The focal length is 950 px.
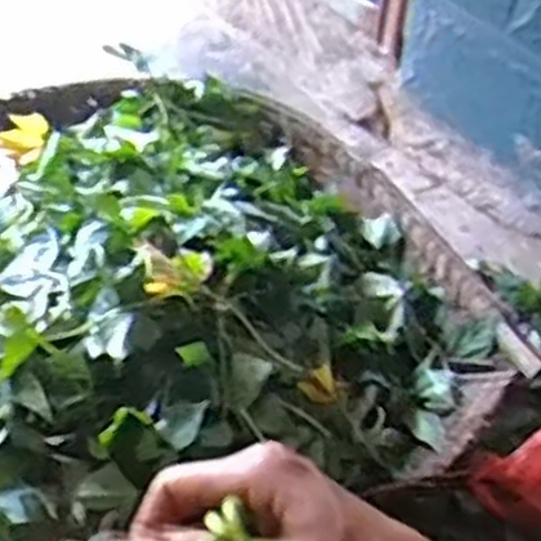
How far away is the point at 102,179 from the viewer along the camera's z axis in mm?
1200

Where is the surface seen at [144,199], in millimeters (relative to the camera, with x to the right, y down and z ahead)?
(-152, -86, 1140)

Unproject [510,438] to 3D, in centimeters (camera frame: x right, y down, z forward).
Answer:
(31.4, 22.1, 127.7)

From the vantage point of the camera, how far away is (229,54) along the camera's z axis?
74.69 inches

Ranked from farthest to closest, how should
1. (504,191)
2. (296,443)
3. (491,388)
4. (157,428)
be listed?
(504,191)
(491,388)
(296,443)
(157,428)

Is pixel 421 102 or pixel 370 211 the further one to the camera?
pixel 421 102

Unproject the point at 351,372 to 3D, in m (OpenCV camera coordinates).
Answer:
(0.095, 0.123, 1.147)

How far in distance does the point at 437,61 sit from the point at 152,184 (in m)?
0.582

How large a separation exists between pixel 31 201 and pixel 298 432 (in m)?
0.440

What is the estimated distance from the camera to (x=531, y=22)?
132.6 centimetres

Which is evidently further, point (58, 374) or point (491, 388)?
point (491, 388)

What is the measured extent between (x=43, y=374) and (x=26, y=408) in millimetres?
44

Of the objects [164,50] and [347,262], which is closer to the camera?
[347,262]

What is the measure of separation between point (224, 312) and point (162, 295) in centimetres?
7.7

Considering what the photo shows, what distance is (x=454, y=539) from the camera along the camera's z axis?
1173 millimetres

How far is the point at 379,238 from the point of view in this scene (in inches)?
55.01

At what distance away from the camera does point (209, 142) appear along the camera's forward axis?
1.442 metres

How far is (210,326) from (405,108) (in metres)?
0.786

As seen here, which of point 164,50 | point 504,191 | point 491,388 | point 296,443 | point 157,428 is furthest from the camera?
point 164,50

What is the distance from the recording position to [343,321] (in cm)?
122.5

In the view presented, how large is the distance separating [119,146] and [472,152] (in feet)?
2.022

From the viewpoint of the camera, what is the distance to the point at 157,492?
1.259 feet

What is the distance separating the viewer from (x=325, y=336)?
1177mm
